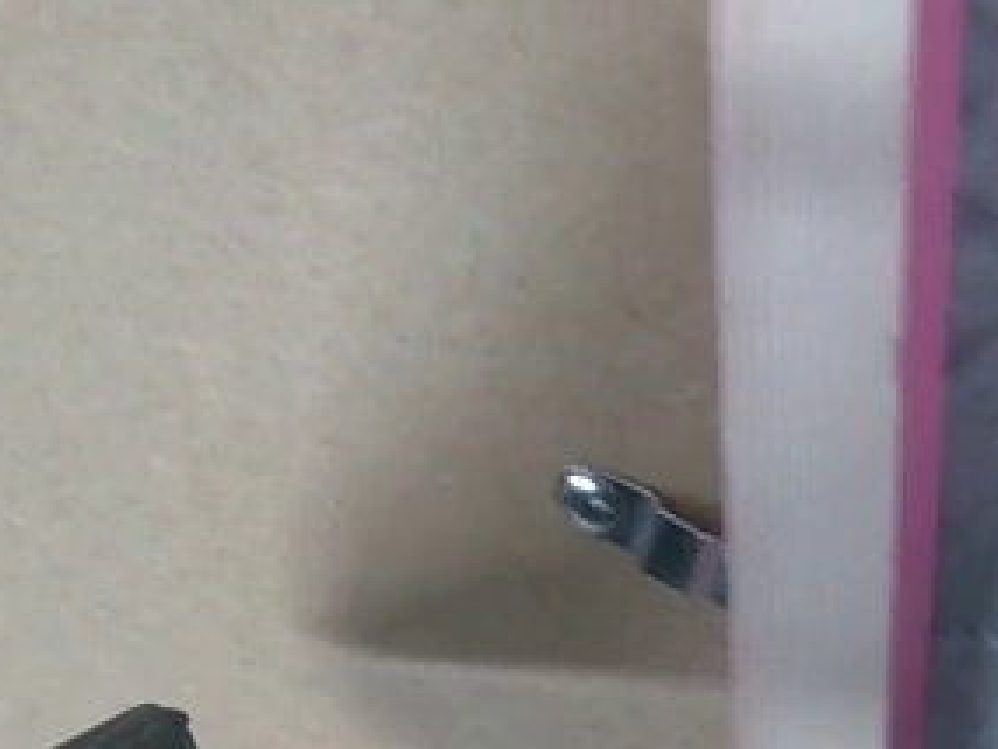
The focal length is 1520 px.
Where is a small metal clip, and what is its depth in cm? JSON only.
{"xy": [611, 505], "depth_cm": 14.5}
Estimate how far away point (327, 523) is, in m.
0.160
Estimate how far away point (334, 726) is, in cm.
17.5
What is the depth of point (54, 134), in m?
0.146
